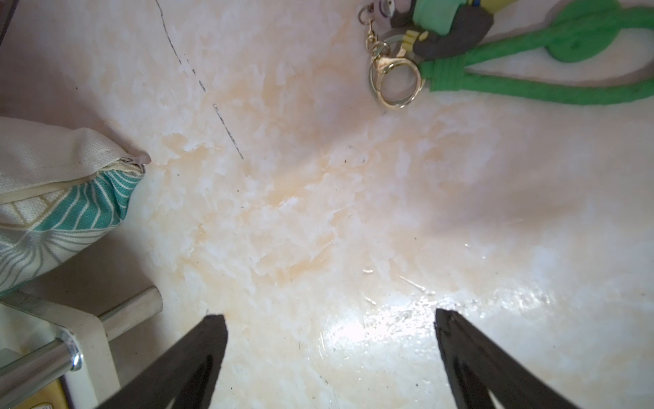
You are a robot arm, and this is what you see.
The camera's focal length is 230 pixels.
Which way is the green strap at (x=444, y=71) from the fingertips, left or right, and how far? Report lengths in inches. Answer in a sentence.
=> The lateral shift required before the jaws line up with the green strap at (x=444, y=71) is 2.1 in right.
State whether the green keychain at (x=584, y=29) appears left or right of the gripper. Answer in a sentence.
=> For alignment with the green keychain at (x=584, y=29), the direction of travel is right.
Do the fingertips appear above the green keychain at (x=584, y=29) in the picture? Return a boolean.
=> False.
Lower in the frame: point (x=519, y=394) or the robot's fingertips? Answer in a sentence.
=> In the frame, point (x=519, y=394) appears lower than the robot's fingertips.
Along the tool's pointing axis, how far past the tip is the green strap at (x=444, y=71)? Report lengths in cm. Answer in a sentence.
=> The fingertips would draw even with the green strap at (x=444, y=71) after a forward move of 6.0 cm.
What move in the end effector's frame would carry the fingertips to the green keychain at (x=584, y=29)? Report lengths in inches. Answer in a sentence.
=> In gripper coordinates, the offset from the fingertips to the green keychain at (x=584, y=29) is 4.0 in right, 4.1 in up and 1.9 in forward.
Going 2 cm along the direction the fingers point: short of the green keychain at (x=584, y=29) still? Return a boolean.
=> True
